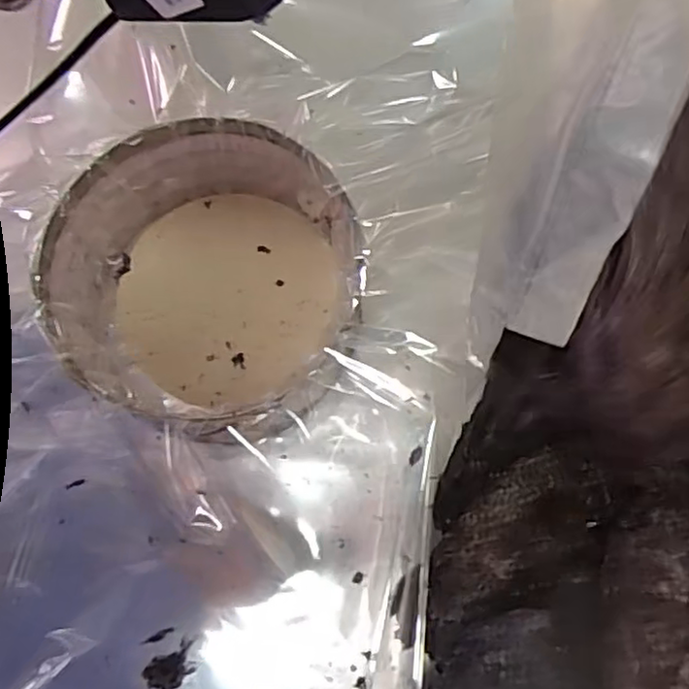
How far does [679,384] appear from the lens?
28.1 centimetres

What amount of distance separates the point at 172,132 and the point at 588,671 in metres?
0.389

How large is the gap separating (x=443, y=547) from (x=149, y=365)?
233 millimetres

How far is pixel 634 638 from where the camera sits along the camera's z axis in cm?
31.9

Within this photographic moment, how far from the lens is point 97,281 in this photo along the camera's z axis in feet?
1.513

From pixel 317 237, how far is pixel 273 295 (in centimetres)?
5.4

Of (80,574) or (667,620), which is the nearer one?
(667,620)

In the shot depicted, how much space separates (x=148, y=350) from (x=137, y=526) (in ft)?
0.383

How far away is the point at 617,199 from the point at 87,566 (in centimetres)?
38.5

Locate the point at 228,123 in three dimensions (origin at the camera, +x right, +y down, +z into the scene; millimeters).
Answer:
(-73, -138, 418)

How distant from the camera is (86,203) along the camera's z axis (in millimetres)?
412

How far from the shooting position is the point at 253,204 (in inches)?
19.12

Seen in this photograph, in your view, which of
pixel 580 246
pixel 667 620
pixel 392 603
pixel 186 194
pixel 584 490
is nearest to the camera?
pixel 580 246

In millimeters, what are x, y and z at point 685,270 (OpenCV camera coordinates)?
(134, -29, 261)

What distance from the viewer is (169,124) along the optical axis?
1.356 feet

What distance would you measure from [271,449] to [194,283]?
0.426 feet

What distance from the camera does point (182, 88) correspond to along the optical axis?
0.414 metres

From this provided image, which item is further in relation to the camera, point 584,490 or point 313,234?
point 313,234

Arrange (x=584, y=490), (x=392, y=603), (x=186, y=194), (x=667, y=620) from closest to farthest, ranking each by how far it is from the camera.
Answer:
1. (x=667, y=620)
2. (x=584, y=490)
3. (x=392, y=603)
4. (x=186, y=194)

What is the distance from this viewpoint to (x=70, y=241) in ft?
1.354

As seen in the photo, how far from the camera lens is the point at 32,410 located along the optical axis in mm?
390

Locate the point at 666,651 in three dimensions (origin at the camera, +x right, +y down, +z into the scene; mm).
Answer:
(150, 143, 311)

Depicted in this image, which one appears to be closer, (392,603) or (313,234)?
(392,603)
